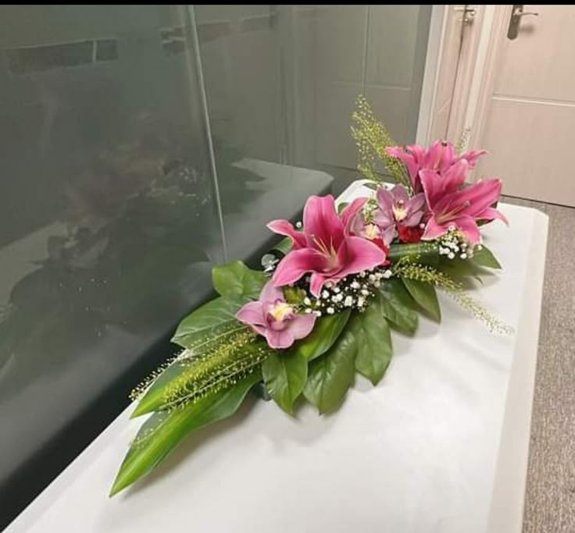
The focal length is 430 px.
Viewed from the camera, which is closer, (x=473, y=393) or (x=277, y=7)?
(x=473, y=393)

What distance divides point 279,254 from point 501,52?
2.21 m

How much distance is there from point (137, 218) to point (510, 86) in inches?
96.8

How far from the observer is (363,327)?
63 centimetres

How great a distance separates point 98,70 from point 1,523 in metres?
0.57

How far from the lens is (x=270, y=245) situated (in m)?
0.95

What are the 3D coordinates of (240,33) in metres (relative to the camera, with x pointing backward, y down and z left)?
(-0.72, -0.39, 0.08)

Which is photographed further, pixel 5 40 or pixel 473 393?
pixel 473 393

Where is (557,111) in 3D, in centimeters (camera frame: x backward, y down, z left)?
(-233, -84, -145)

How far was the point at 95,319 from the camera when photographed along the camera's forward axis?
0.59 meters

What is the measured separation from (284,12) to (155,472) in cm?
80

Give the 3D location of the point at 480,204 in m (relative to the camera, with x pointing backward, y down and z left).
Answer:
(-0.73, -0.10, -0.33)

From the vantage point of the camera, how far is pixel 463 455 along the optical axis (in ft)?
1.72

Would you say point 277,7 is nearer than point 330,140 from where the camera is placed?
Yes

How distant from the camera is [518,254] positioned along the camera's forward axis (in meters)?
0.89

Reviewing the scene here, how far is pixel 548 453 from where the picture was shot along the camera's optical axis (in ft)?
4.01

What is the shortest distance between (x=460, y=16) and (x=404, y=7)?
541 millimetres

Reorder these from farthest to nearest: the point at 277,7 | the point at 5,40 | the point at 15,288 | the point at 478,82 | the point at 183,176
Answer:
1. the point at 478,82
2. the point at 277,7
3. the point at 183,176
4. the point at 15,288
5. the point at 5,40

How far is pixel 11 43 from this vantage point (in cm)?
41

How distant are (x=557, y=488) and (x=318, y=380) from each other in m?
0.97

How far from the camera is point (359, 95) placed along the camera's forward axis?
1242mm

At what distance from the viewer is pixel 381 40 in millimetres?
1305

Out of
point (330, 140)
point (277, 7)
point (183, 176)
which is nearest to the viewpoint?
point (183, 176)
